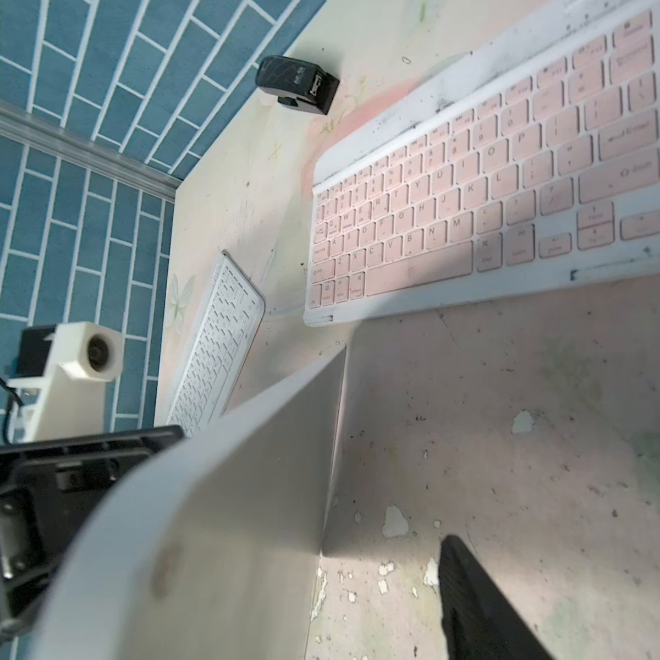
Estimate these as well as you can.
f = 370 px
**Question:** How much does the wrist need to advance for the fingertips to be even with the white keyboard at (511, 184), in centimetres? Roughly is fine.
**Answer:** 16 centimetres from the fingertips.

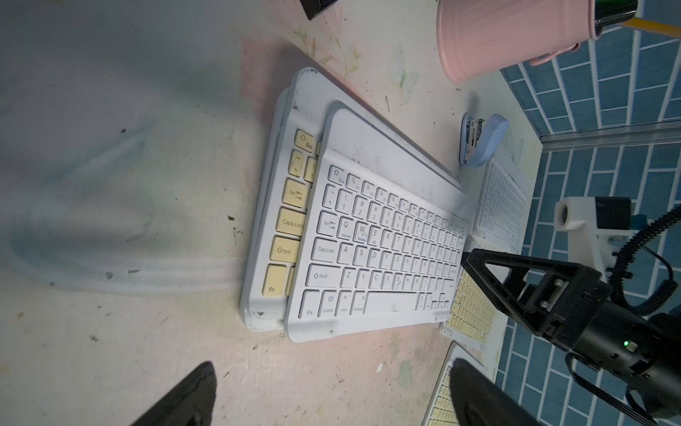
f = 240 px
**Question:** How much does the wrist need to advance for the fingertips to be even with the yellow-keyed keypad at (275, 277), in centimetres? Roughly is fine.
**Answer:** 5 centimetres from the fingertips.

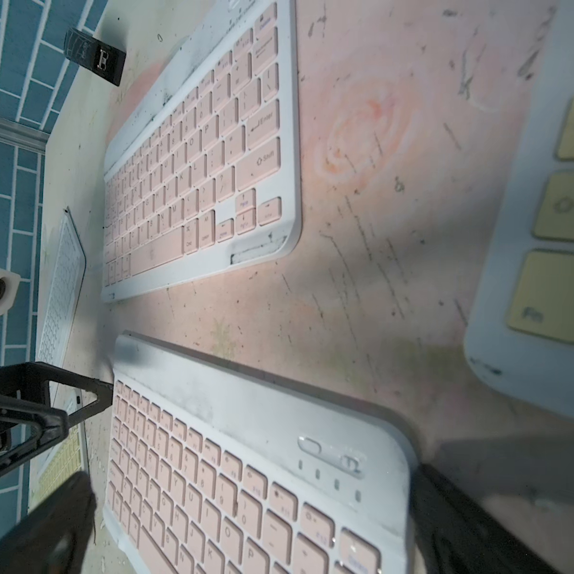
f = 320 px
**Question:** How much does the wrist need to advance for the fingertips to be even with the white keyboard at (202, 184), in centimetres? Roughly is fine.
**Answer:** 14 centimetres from the fingertips.

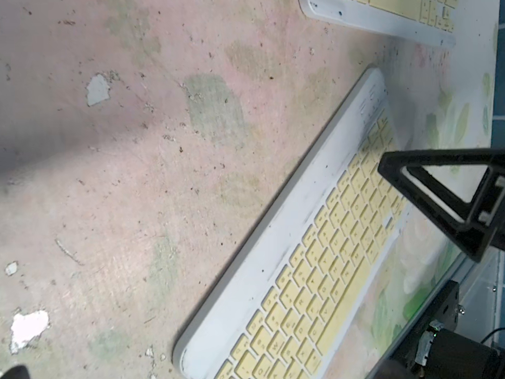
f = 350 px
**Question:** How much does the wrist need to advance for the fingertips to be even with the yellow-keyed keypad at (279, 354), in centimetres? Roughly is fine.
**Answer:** 10 centimetres from the fingertips.

